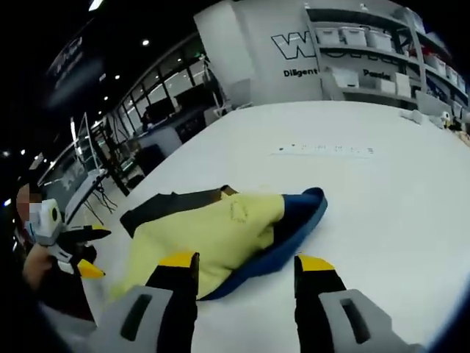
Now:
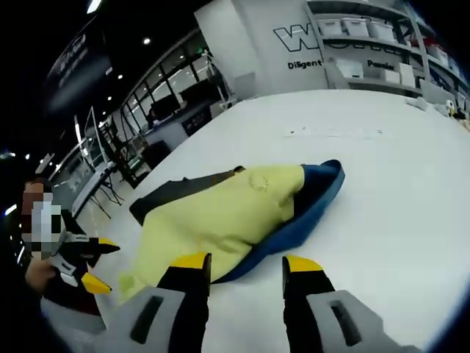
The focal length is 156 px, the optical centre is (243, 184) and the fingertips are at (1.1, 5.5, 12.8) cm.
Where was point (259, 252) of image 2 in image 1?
[238, 276]
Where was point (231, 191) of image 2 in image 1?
[216, 217]
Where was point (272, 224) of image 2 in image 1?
[251, 252]
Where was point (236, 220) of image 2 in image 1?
[217, 246]
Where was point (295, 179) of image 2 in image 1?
[275, 209]
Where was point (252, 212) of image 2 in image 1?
[234, 240]
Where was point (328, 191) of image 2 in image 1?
[308, 221]
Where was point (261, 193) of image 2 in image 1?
[243, 222]
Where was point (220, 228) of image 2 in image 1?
[204, 252]
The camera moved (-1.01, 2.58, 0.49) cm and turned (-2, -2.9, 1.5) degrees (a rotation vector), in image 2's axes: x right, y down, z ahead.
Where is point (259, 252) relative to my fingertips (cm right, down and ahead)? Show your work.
In image 1: (238, 276)
Lens distortion: too large to triangulate
Estimated depth ≈ 13.5 cm
Right of the camera ≈ 1.5 cm
Down from the camera ≈ 6.3 cm
From the fingertips = (right, down, depth) - fingertips = (1.5, 6.3, 13.5) - (1.1, 5.5, 12.8) = (0.4, 0.8, 0.7) cm
Is that point where the fingertips would close? maybe
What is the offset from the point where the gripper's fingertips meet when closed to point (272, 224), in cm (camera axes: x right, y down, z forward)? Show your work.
In image 1: (251, 252)
Lens distortion: too large to triangulate
Estimated depth ≈ 14.7 cm
Right of the camera ≈ 2.9 cm
Down from the camera ≈ 4.0 cm
From the fingertips = (right, down, depth) - fingertips = (2.9, 4.0, 14.7) - (1.1, 5.5, 12.8) = (1.8, -1.5, 1.9) cm
Is that point where the fingertips would close? no
